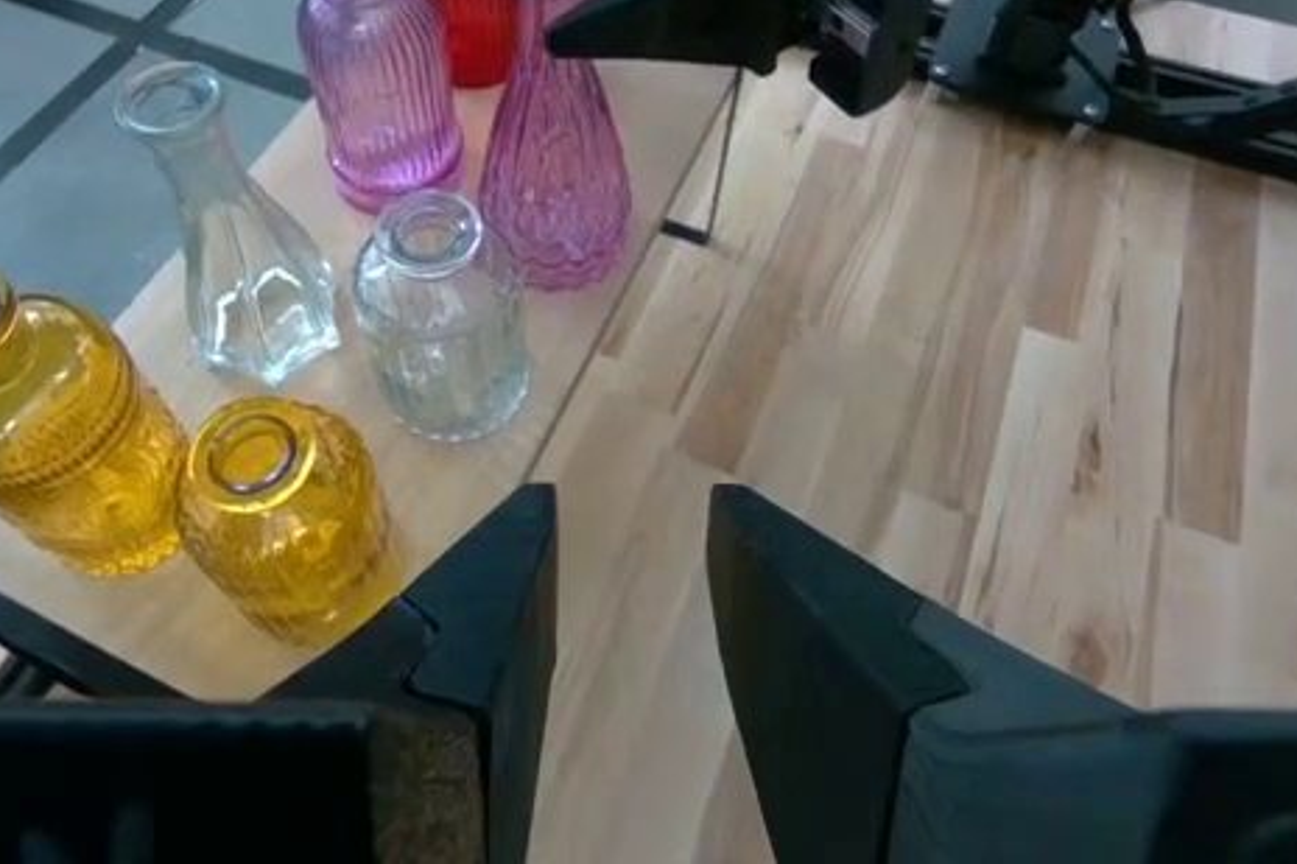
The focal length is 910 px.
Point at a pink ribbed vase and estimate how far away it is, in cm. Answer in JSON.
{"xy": [367, 23], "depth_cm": 35.5}
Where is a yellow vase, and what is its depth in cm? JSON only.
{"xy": [37, 418], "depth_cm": 26.2}
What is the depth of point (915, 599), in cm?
7.5
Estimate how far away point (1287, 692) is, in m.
0.449
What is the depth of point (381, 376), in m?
0.348
